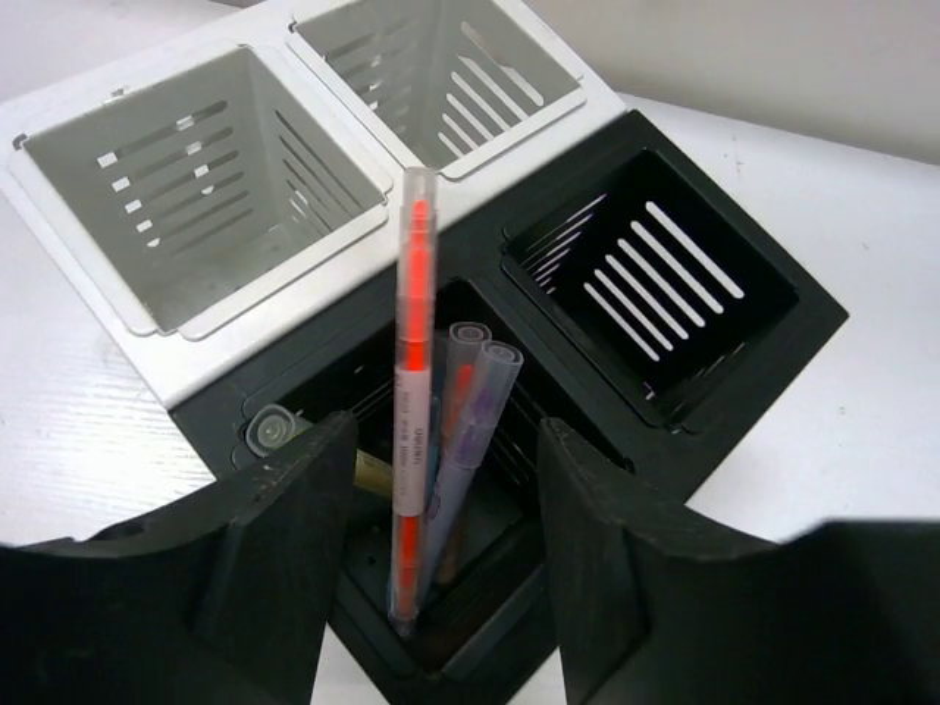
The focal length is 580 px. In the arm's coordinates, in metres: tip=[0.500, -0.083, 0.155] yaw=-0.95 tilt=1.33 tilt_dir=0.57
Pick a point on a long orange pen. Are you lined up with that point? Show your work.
Long orange pen: pixel (416, 323)
Spot straight below the gripper: (432, 446)
Error right in the image ~ -0.010 m
Error up in the image ~ 0.018 m
Image right, in the arm's axes = (cos(yaw), sin(yaw)) = (cos(-0.95), sin(-0.95)) = (0.582, -0.813)
Image up, in the arm's axes = (-sin(yaw), cos(yaw)) = (0.813, 0.582)
Move = error right * image right + error up * image up = -0.010 * (0.582, -0.813) + 0.018 * (0.813, 0.582) = (0.009, 0.019) m
Goal = tip + move = (0.500, -0.083) + (0.009, 0.019) = (0.509, -0.064) m
Distance to move = sqrt(0.009**2 + 0.019**2) = 0.021 m
Lined up (within 0.02 m)? 0.021 >= 0.02, so no
